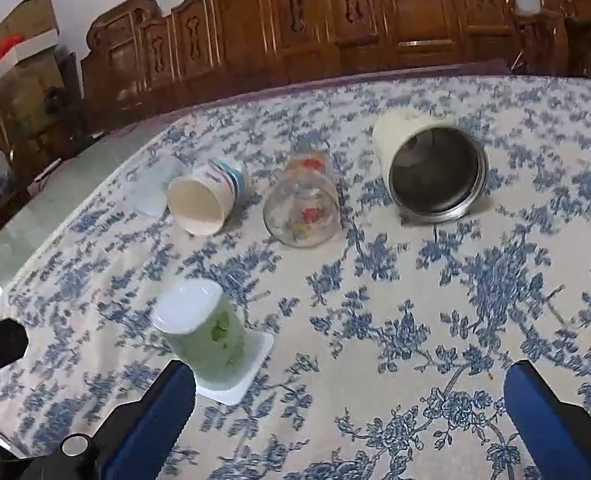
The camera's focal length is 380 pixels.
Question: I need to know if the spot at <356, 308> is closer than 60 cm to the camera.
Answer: yes

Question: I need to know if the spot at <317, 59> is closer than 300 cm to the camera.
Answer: yes

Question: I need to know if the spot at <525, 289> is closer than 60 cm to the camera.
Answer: yes

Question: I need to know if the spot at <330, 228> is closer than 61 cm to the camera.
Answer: yes

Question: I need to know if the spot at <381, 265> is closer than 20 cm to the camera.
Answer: no

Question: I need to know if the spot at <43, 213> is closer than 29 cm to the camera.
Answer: no

